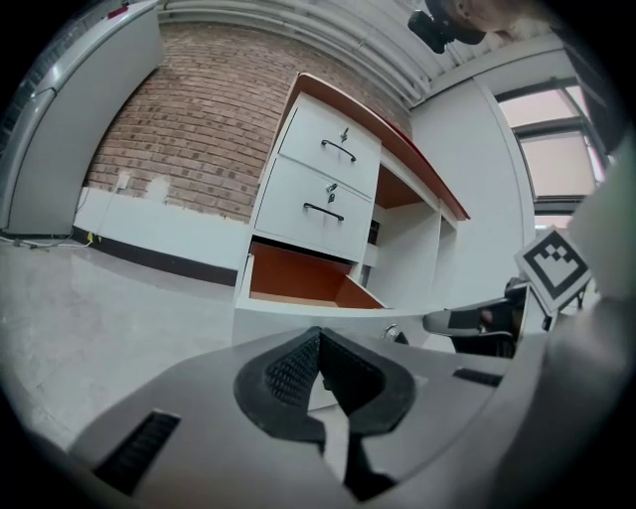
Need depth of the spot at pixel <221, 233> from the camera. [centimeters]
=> About 73.2 cm
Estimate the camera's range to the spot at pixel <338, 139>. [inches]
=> About 14.7 in
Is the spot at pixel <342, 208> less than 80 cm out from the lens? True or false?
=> True
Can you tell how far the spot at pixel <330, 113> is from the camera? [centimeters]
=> About 35.9 cm
